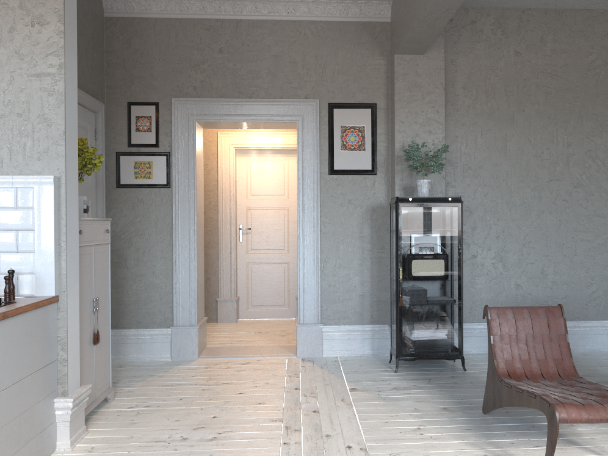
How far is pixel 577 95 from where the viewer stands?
510cm

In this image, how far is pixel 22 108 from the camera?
3.07 m

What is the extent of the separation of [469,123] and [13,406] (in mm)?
4256

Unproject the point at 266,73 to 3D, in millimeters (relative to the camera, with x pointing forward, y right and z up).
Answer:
(5050, -348, 1437)

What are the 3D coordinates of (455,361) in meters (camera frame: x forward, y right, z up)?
(4.78, 1.35, -1.19)

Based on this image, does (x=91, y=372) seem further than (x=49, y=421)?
Yes

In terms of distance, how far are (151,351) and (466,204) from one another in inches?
128

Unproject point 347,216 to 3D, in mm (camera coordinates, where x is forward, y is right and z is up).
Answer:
(5072, 412, 109)

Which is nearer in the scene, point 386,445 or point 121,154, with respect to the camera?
point 386,445

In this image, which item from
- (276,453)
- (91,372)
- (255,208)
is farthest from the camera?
(255,208)

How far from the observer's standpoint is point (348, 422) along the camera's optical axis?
336cm

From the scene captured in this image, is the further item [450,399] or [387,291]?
[387,291]

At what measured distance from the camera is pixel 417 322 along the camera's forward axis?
14.7 feet

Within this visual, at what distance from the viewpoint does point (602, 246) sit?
5.11 metres

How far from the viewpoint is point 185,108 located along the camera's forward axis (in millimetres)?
5025

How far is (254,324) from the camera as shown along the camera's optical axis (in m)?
6.71

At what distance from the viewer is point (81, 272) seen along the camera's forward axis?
11.2ft

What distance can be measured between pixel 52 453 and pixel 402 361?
9.51 feet

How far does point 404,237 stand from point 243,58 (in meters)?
2.24

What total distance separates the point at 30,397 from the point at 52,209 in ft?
3.24

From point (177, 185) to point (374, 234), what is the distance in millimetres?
1876

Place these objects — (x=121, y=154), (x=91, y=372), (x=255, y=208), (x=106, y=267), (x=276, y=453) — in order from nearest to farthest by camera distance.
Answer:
(x=276, y=453) < (x=91, y=372) < (x=106, y=267) < (x=121, y=154) < (x=255, y=208)

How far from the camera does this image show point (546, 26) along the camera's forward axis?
5.09 m
